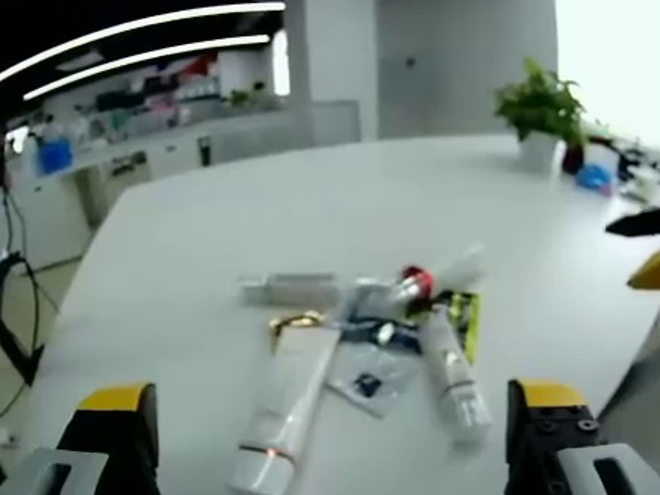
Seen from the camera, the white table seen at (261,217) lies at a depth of 62.2 cm.
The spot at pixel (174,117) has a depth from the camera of 399.8 cm.
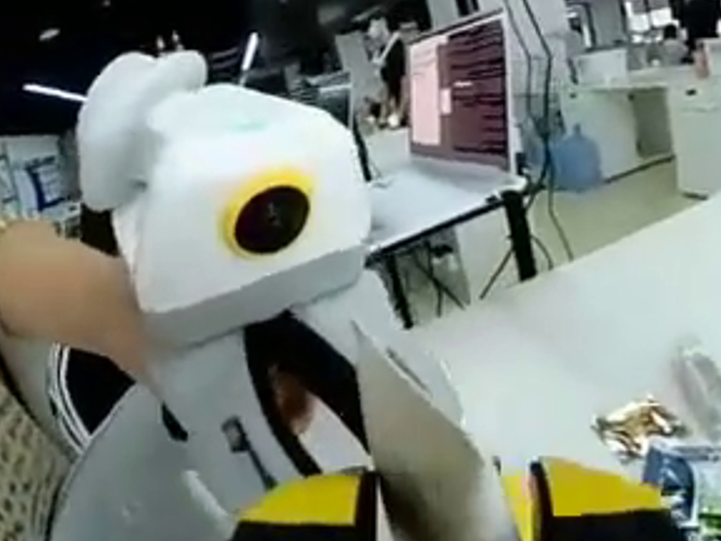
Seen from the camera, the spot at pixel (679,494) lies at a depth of 28.4 cm.
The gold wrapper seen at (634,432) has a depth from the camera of 36.6 cm.
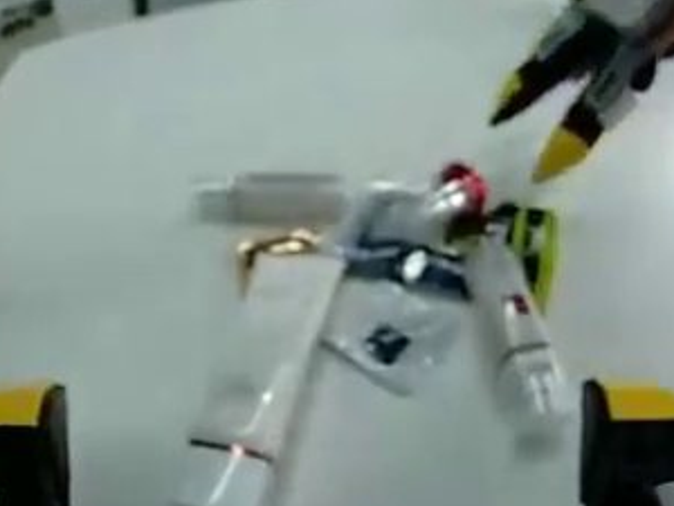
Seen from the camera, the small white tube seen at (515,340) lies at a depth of 23.9 cm.
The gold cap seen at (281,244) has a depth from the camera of 34.5 cm.
